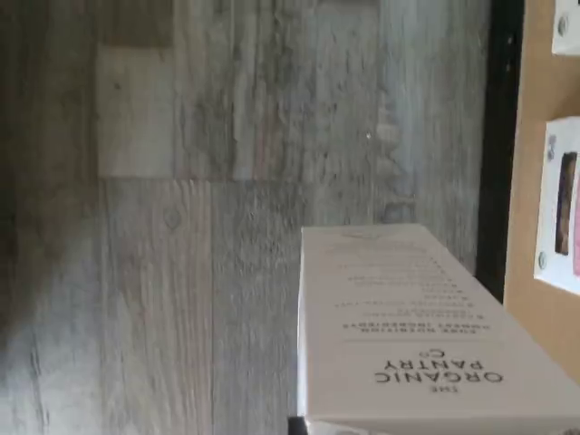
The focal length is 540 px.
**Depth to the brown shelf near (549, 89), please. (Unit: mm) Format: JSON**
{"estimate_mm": 415}

